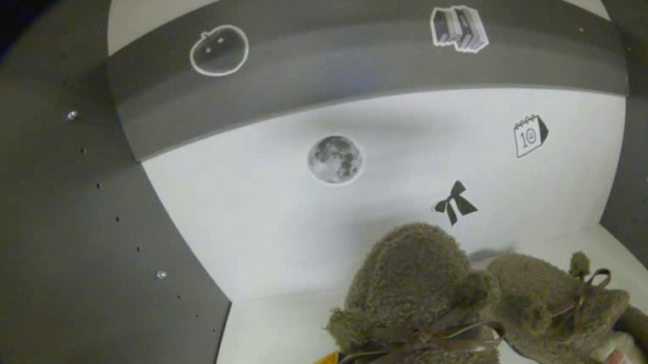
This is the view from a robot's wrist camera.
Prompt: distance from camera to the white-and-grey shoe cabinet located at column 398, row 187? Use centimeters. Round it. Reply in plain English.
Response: The camera sees the white-and-grey shoe cabinet located at column 398, row 187 at a depth of 22 cm.

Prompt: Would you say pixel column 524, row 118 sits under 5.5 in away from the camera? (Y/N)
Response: N

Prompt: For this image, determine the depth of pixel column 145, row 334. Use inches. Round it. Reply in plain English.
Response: The distance from the camera to pixel column 145, row 334 is 6 in.

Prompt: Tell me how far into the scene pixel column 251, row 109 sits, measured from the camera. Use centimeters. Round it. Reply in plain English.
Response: From the lens, pixel column 251, row 109 is about 19 cm away.

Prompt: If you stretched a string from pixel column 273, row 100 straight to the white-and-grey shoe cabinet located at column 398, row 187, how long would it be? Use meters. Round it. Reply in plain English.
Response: Taking depth into account, pixel column 273, row 100 and the white-and-grey shoe cabinet located at column 398, row 187 are 0.13 m apart.

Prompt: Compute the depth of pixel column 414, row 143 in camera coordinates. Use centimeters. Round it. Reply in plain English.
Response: In camera coordinates, pixel column 414, row 143 has a depth of 20 cm.

